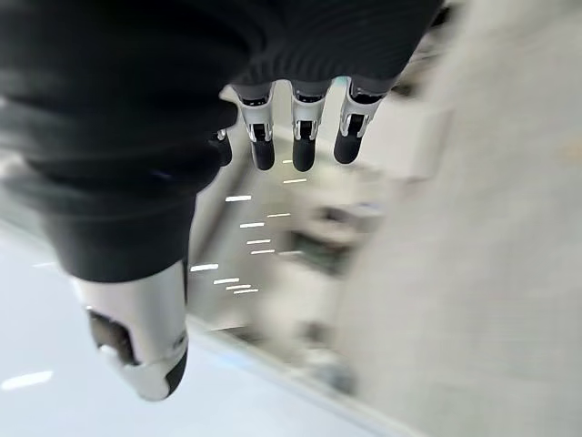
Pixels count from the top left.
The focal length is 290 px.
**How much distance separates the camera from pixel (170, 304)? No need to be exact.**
9cm

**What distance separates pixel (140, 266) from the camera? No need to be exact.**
7cm

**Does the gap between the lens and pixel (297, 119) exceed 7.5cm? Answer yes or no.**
yes

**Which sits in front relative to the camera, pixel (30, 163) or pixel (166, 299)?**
pixel (30, 163)

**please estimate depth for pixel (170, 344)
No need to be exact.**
10cm

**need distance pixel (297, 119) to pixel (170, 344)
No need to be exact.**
14cm

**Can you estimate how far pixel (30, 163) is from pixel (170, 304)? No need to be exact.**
5cm

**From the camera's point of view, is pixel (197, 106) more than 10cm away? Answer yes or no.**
no

